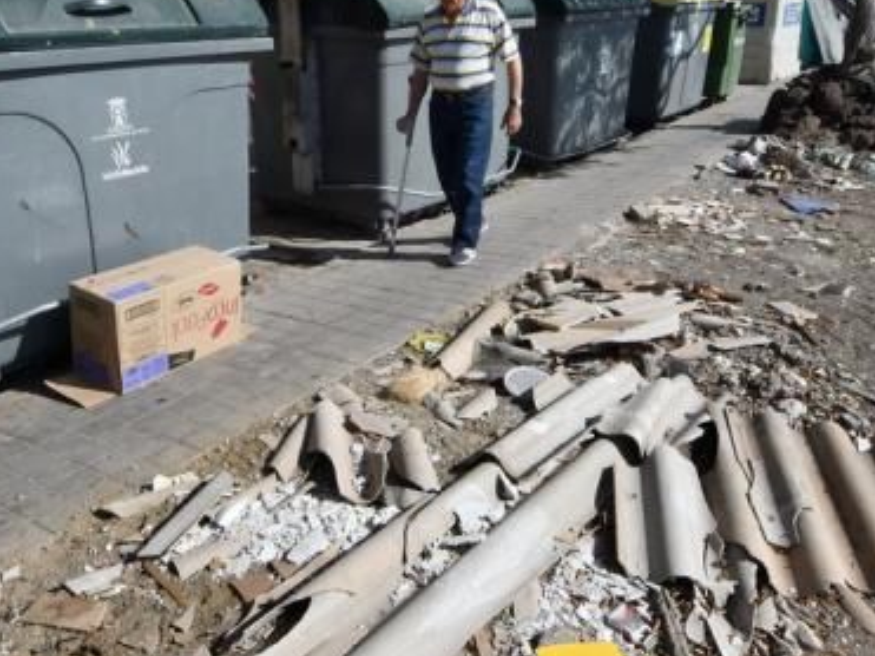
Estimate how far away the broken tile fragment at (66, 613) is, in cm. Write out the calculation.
Opposite edges: (30, 605), (105, 621)
Actual span ≈ 21.6 cm
Span in the image = sqrt((105 - 30)^2 + (621 - 605)^2) = 77 px
Focal length ≈ 920 px
Depth = focal length * actual span / span in the image = 920 * 21.6 / 77 = 258.1 cm
